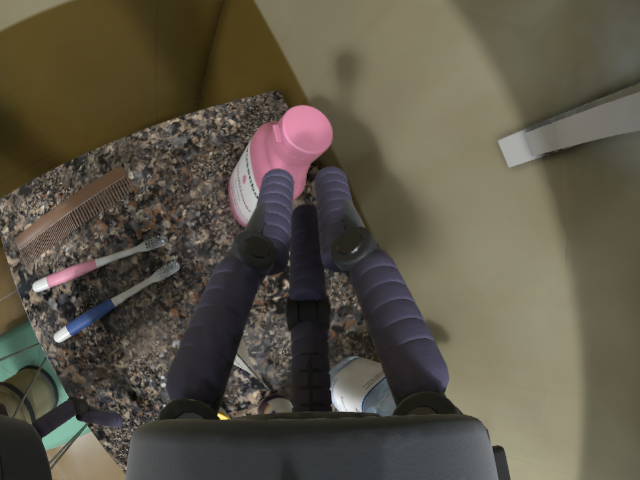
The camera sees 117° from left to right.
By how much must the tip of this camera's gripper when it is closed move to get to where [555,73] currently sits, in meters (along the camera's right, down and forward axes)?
(0.169, -0.102, 0.022)

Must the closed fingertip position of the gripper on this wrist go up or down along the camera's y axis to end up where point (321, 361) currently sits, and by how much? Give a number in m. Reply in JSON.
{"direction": "down", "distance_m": 0.055}

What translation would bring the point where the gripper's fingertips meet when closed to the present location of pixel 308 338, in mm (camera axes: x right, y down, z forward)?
(2, 48, -24)

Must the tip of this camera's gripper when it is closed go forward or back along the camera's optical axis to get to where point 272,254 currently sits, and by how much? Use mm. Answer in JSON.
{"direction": "back", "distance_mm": 38}

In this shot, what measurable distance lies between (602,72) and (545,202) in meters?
0.113

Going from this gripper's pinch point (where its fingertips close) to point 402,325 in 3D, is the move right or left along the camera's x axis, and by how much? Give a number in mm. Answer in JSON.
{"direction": "right", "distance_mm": 25}

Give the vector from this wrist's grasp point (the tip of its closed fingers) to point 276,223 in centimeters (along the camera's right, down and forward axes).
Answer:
(-0.8, 0.8, -2.6)

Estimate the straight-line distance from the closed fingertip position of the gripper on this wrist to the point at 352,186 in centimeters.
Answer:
28.8

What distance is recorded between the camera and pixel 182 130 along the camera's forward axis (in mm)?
369

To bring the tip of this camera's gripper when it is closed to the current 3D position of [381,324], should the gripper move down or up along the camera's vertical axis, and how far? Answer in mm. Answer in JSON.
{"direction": "down", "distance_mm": 33}

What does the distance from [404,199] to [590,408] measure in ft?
1.051

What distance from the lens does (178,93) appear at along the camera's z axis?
0.701 metres

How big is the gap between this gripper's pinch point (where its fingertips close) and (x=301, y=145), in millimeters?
96

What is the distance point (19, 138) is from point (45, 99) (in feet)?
0.446

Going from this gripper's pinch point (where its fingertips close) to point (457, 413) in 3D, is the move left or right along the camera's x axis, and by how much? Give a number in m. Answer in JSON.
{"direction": "right", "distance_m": 0.031}

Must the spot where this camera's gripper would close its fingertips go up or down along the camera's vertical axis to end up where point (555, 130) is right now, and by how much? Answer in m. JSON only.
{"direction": "up", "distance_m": 0.059}

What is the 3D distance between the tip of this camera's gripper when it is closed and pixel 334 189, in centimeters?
1.9

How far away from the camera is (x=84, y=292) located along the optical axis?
0.292 meters

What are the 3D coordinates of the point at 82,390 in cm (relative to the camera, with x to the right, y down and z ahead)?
(-28.7, 18.2, 27.0)

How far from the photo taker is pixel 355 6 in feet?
0.854
